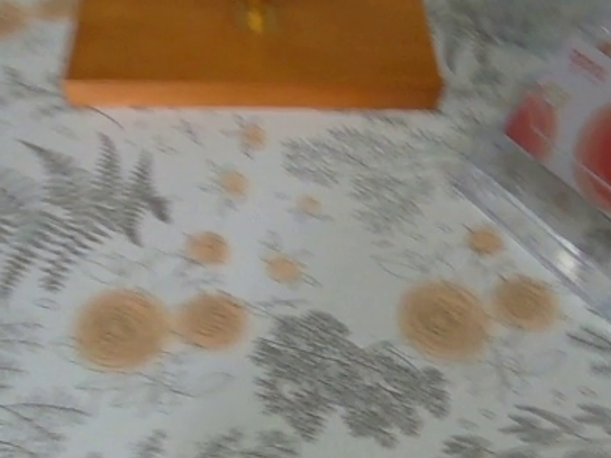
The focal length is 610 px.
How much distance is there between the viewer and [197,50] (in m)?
0.355

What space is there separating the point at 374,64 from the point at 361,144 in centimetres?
5.1

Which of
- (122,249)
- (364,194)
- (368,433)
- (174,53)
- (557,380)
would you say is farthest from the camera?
(174,53)

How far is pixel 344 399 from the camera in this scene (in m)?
0.255

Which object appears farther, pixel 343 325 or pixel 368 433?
pixel 343 325

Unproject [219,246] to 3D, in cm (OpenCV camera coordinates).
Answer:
(-4.2, 0.9, 29.7)

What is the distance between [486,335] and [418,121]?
13.7 cm

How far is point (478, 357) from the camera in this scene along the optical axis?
273 millimetres

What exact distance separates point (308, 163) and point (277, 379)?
0.411 ft

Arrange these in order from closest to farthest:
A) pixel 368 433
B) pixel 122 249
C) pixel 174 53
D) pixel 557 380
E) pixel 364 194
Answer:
pixel 368 433, pixel 557 380, pixel 122 249, pixel 364 194, pixel 174 53

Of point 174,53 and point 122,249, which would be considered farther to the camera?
point 174,53

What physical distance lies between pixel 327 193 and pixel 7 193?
16.4 centimetres

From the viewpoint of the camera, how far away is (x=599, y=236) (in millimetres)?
318

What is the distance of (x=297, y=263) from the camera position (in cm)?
29.5

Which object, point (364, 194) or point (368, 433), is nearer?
point (368, 433)

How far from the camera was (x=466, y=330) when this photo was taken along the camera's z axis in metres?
0.280

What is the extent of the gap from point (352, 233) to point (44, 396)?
0.529ft

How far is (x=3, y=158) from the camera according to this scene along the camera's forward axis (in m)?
0.318

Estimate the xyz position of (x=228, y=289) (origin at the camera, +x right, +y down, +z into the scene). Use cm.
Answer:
(-3.6, 2.9, 28.2)

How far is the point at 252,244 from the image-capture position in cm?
29.9

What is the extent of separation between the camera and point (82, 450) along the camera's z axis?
232 millimetres

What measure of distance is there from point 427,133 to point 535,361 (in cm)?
14.3

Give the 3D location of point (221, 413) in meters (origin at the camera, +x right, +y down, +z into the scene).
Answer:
(-0.035, 0.077, 0.247)
